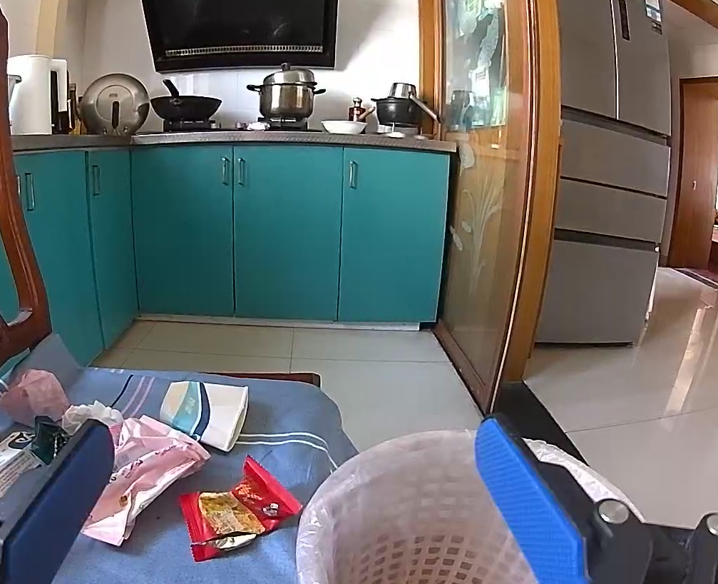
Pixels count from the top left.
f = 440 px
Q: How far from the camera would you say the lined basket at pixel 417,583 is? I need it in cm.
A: 38.1 cm
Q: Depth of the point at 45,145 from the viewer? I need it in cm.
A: 90.4 cm
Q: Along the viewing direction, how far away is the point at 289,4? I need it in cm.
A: 166.7 cm
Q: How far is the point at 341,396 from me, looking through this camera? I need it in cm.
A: 137.8 cm
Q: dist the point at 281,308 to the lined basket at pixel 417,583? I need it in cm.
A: 149.3 cm
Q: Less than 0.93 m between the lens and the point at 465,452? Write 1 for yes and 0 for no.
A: 1
